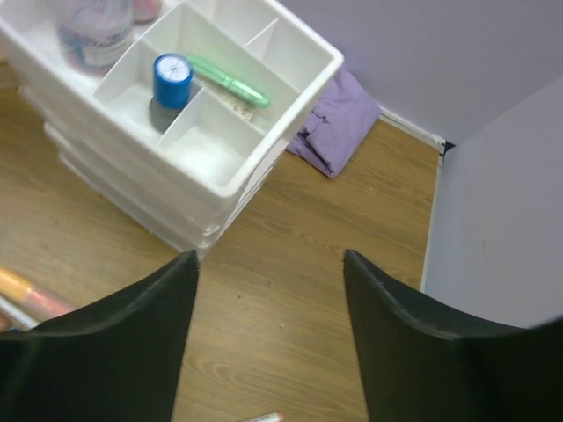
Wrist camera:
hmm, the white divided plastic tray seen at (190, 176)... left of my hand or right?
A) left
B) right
A
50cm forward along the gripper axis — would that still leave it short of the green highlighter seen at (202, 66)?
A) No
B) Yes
A
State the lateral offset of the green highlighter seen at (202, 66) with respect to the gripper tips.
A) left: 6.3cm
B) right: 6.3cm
A
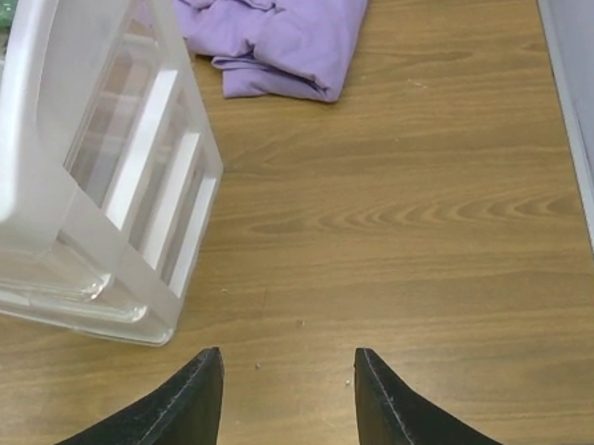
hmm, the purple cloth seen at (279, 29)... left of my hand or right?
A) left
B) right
A
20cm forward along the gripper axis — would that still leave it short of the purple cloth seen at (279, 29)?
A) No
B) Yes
B
